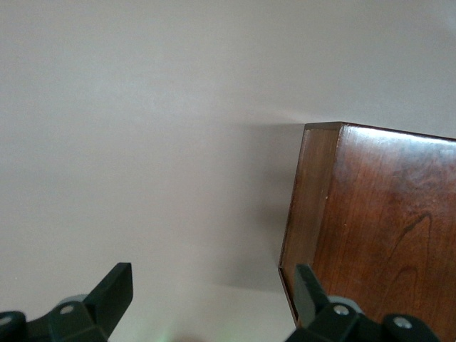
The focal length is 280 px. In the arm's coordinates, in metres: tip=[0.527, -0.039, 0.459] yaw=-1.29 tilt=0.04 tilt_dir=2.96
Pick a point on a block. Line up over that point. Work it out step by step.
Block: pixel (371, 222)
Spot straight below the gripper: (229, 176)
Gap right in the picture ≈ 0.220 m
Gap up in the picture ≈ -0.048 m
Picture right, in the arm's axes = (cos(yaw), sin(yaw)) = (cos(-1.29), sin(-1.29)) = (0.277, -0.961)
Picture up, in the arm's axes = (-sin(yaw), cos(yaw)) = (0.961, 0.277)
Move = gap right × picture right + gap up × picture up = 0.220 × (0.277, -0.961) + (-0.048) × (0.961, 0.277) = (0.015, -0.225) m
Target = tip + move = (0.527, -0.039) + (0.015, -0.225) = (0.542, -0.264) m
Length of the move = √(0.015² + (-0.225)²) = 0.225 m
Lined up already (within 0.02 m)? 0.225 ≥ 0.02, so no
